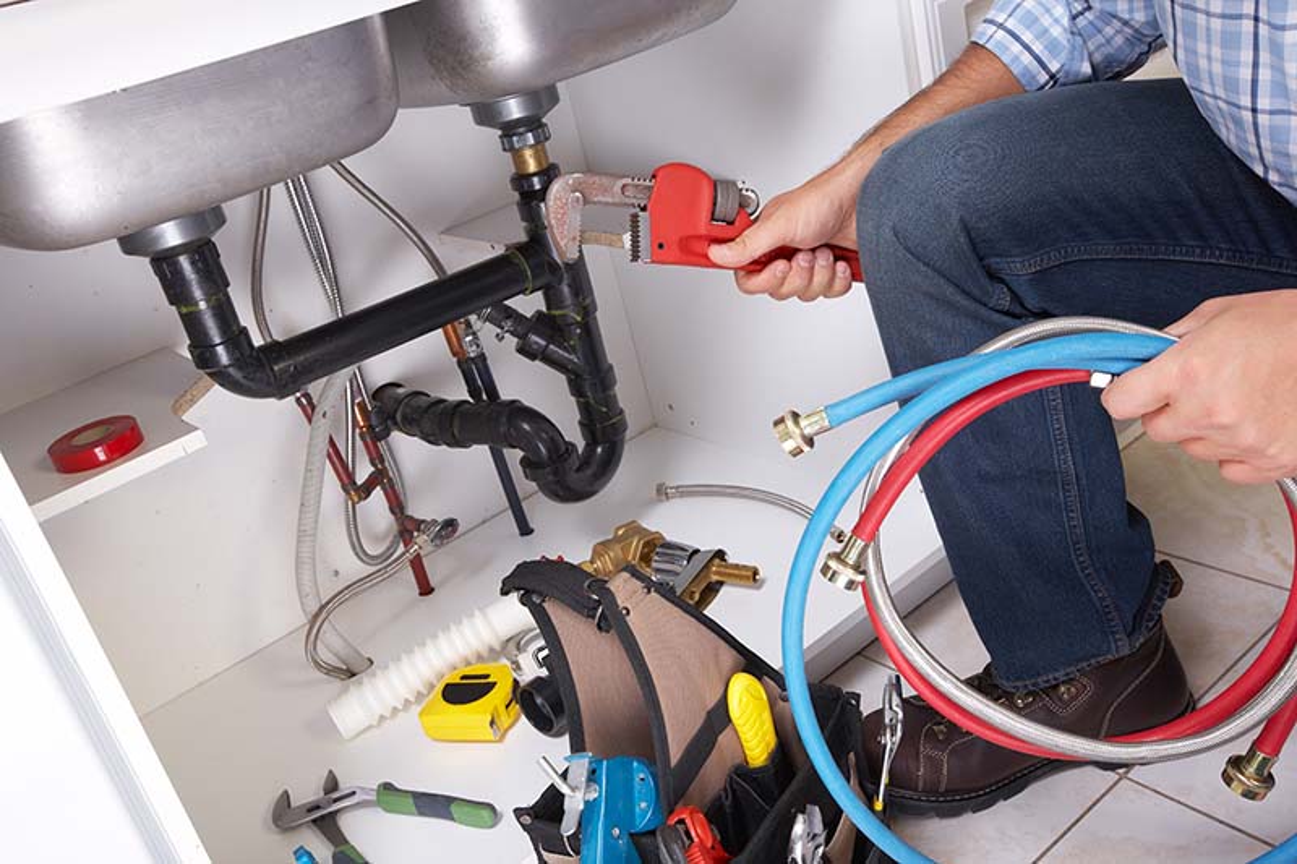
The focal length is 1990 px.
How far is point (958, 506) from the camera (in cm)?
160.3
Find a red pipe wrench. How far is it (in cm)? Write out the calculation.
Location: (665, 214)
Endpoints: (545, 201), (856, 253)
Size in the image = √((856 − 545)² + (253 − 201)²) = 315 px
Physical size ≈ 25.2 cm
Distance from the camera = focal length × physical size / size in the image = 1990 × 25.2 / 315 = 159.2 cm
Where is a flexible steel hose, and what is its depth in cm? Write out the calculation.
Location: (355, 384)
Endpoints: (303, 174), (381, 563)
Size in the image = √((381 − 303)² + (563 − 174)²) = 397 px
Physical size ≈ 39.4 cm
Distance from the camera = focal length × physical size / size in the image = 1990 × 39.4 / 397 = 197.5 cm
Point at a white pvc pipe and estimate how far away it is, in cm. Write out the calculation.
Location: (427, 665)
Endpoints: (334, 722), (524, 607)
Size in the image = √((524 − 334)² + (722 − 607)²) = 222 px
Physical size ≈ 21.3 cm
Distance from the camera = focal length × physical size / size in the image = 1990 × 21.3 / 222 = 190.9 cm
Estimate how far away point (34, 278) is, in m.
1.869
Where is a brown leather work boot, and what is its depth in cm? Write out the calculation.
Location: (1004, 772)
Endpoints: (871, 788), (1182, 675)
Size in the image = √((1182 − 871)² + (788 − 675)²) = 331 px
Physical size ≈ 27.6 cm
Distance from the camera = focal length × physical size / size in the image = 1990 × 27.6 / 331 = 165.9 cm
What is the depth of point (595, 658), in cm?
157.5
